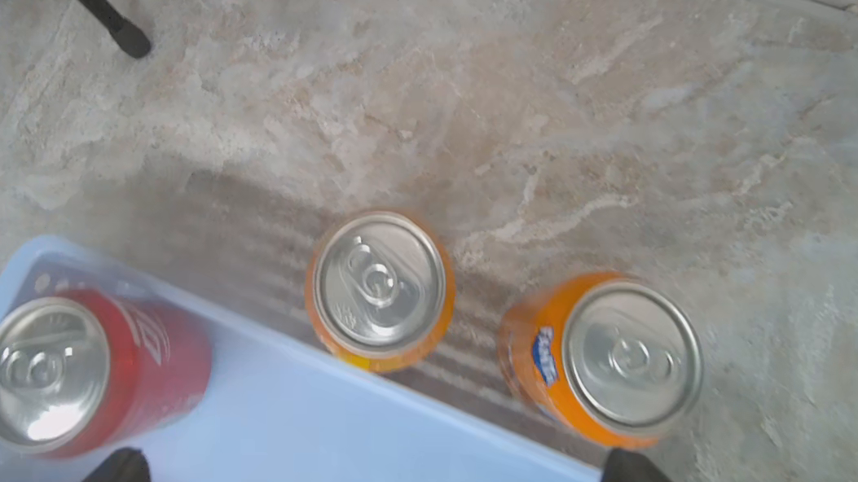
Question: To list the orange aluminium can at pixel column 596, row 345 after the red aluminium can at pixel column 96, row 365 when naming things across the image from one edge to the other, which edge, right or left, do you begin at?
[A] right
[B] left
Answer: B

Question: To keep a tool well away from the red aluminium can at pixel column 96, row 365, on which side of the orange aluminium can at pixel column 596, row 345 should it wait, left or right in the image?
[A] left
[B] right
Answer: B

